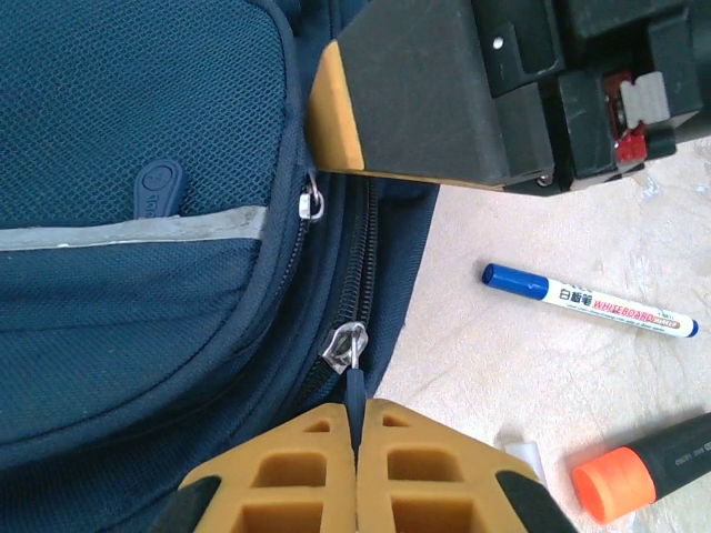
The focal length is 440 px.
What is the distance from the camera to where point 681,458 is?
0.22 metres

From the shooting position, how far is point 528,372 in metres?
0.23

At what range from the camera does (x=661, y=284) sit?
27.3 cm

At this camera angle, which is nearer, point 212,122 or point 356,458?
point 356,458

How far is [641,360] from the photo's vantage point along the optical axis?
251 millimetres

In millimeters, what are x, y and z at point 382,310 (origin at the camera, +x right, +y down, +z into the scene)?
(10, 14, 141)

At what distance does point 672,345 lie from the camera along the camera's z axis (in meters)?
0.26

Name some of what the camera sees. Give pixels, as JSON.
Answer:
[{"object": "backpack", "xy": [134, 111]}]

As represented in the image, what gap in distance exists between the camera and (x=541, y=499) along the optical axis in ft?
0.19

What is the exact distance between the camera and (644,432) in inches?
9.29

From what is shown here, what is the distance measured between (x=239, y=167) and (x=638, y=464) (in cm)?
23.6

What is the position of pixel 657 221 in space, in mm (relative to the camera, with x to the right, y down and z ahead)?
(206, -30, 291)

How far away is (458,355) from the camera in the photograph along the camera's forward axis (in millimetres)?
221

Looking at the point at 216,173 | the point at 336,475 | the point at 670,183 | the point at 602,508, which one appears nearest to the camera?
the point at 336,475

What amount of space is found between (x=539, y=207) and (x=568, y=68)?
208 millimetres

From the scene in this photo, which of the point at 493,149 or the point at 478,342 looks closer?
the point at 493,149

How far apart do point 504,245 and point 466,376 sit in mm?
82
